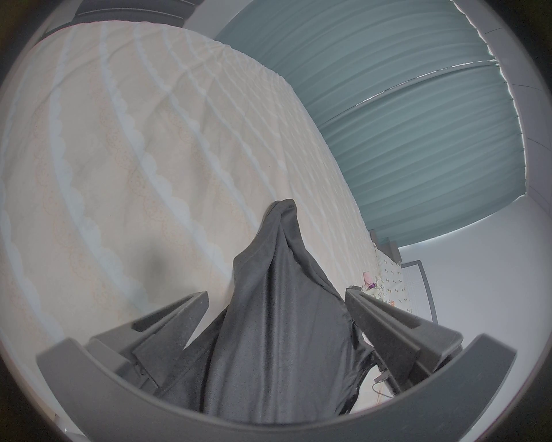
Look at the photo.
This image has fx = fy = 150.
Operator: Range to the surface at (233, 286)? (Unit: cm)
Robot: Roughly 14.8 cm from the viewpoint.
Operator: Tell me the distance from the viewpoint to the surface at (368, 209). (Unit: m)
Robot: Somewhere near 1.467 m.
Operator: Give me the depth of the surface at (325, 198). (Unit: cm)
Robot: Roughly 48.4 cm from the viewpoint.
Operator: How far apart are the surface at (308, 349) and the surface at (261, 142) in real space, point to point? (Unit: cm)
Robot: It's about 38.5 cm.
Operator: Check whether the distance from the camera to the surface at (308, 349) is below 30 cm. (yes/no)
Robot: yes
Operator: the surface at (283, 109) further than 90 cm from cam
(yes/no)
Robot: no
